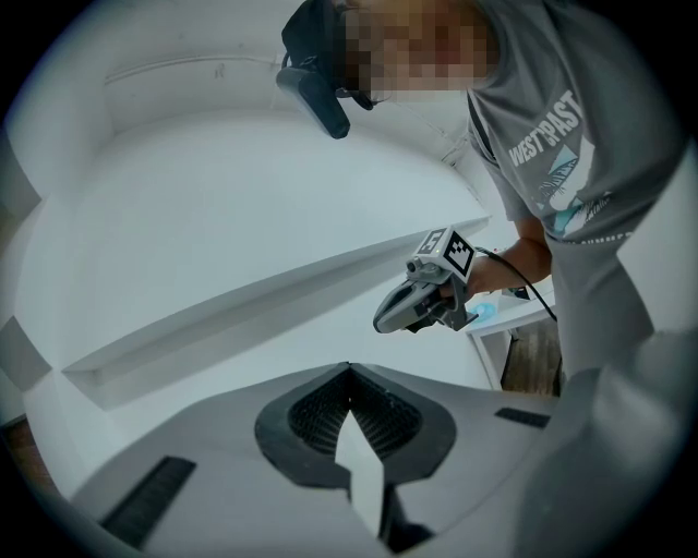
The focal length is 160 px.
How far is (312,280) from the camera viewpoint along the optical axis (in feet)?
2.206

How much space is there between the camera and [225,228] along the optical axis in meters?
0.443

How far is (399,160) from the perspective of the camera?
46.90 inches

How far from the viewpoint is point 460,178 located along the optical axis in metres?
2.199

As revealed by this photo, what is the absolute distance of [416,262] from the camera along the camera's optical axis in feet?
0.858

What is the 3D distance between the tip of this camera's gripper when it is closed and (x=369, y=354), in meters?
0.611

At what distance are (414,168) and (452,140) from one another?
1753 millimetres

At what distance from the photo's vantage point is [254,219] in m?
0.493

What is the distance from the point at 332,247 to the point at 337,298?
8.92 inches

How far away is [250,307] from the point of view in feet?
1.741

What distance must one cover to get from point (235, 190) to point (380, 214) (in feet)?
2.089

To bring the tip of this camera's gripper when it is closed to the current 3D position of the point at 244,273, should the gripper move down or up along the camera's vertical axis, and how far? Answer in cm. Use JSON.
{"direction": "up", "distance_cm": 7.3}

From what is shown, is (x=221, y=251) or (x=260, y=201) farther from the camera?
(x=260, y=201)

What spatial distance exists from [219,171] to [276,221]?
389 millimetres

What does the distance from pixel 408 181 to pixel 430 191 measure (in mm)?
258

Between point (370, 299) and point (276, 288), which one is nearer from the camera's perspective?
point (276, 288)

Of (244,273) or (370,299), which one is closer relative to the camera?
(244,273)

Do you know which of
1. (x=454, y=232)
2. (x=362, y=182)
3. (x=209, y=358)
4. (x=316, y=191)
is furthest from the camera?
(x=362, y=182)

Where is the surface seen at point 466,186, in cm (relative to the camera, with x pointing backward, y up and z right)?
(-207.0, 146.9, 183.0)

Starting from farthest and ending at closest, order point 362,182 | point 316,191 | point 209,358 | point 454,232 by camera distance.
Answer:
point 362,182, point 316,191, point 209,358, point 454,232

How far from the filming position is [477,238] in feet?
5.377

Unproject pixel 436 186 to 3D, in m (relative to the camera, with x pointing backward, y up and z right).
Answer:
(-1.313, 0.871, 0.811)

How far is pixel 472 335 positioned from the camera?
91.5cm

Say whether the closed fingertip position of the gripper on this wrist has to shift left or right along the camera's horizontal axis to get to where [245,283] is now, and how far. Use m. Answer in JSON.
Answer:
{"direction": "left", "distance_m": 0.296}

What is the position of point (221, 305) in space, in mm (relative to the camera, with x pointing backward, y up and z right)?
(-434, -80, -397)

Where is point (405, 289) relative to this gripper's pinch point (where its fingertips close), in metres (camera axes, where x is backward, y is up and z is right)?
(-0.163, 0.037, 0.086)

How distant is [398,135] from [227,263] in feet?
7.504
